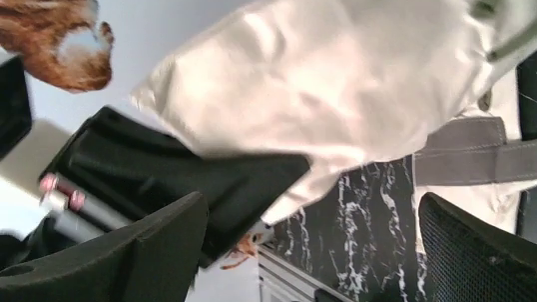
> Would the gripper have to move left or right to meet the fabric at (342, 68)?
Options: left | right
right
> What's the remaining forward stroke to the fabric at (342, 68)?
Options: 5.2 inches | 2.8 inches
2.8 inches
